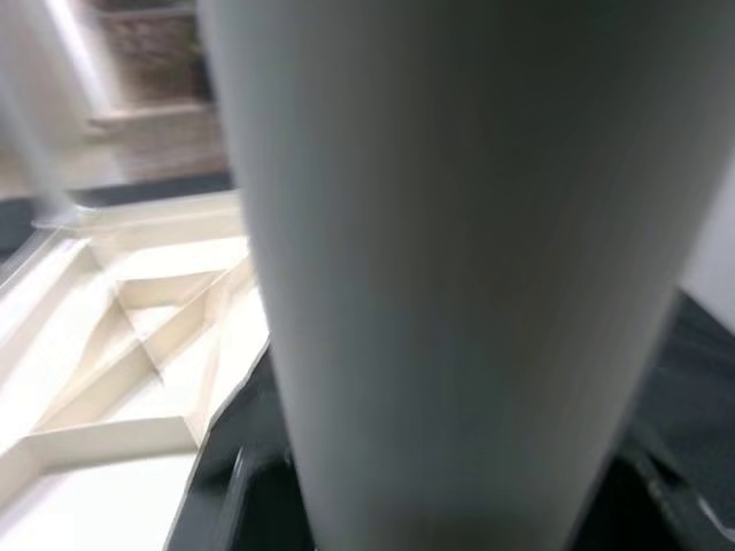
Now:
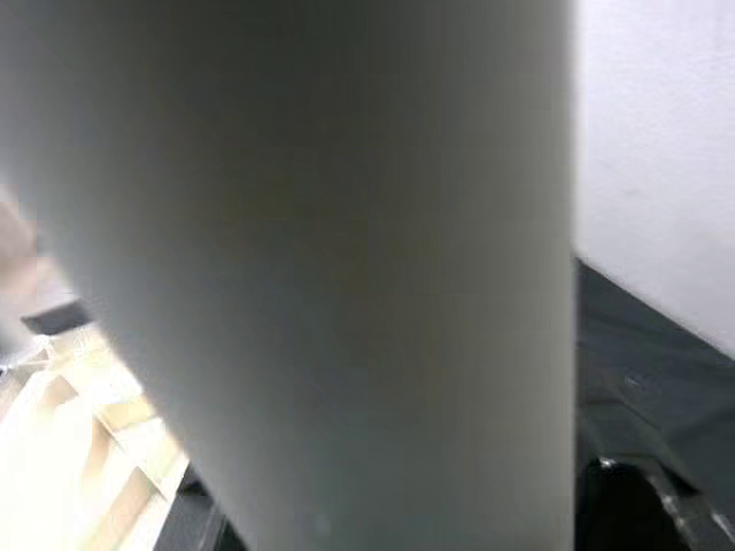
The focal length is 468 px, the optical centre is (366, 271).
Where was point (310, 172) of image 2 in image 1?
out of view
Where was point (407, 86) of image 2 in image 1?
out of view
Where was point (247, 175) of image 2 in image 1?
out of view
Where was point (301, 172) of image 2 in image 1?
out of view
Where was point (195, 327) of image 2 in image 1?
out of view
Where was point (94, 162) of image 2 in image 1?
out of view
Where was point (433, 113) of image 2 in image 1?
out of view
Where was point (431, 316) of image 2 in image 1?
out of view
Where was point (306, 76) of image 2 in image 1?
out of view
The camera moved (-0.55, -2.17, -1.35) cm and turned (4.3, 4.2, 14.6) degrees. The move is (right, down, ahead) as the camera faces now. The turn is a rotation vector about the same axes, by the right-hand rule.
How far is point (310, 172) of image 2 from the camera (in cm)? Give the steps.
In image 1: out of view, so can't triangulate
Estimated depth ≈ 4.1 cm
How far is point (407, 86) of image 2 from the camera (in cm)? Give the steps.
In image 1: out of view, so can't triangulate
Estimated depth ≈ 4.1 cm
